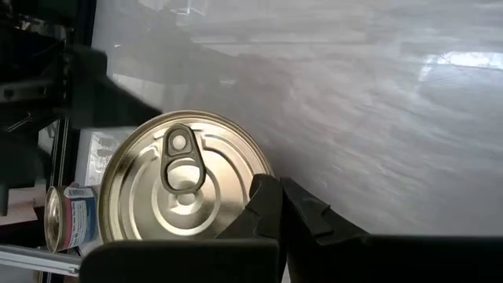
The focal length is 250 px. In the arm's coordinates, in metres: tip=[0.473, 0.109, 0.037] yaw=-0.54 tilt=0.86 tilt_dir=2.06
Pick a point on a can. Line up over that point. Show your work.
Can: pixel (184, 165)
Where the gripper would land: (320, 178)
Gap right in the picture ≈ -0.043 m
Gap up in the picture ≈ 0.007 m
Picture right, in the arm's axes = (cos(yaw), sin(yaw)) = (cos(-0.54), sin(-0.54)) = (0.858, -0.514)
Picture up, in the arm's axes = (-sin(yaw), cos(yaw)) = (0.514, 0.858)
Move = gap right · picture right + gap up · picture up = -0.043 · (0.858, -0.514) + 0.007 · (0.514, 0.858) = (-0.033, 0.028) m
Goal = tip + move = (0.473, 0.109) + (-0.033, 0.028) = (0.440, 0.137) m
Distance to move = √((-0.033)² + 0.028²) = 0.043 m
Lined up before moving (within 0.02 m)? 0.043 ≥ 0.02, so no
